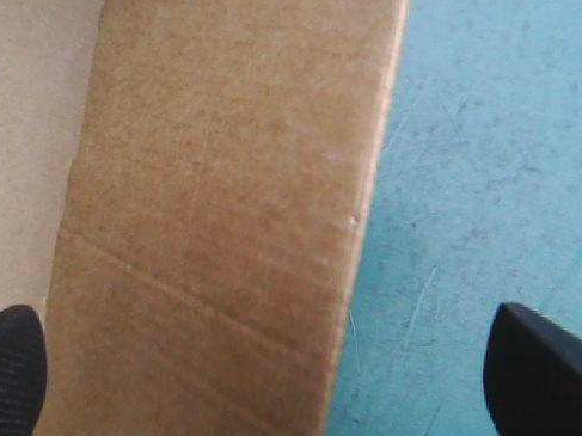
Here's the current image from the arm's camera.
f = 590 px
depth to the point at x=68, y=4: 22.1 cm
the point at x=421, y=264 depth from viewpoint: 22.9 cm
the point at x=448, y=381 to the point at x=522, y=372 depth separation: 12.1 cm
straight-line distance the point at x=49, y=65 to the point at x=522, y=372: 19.6 cm
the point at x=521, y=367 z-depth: 11.1 cm
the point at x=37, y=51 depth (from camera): 22.2 cm
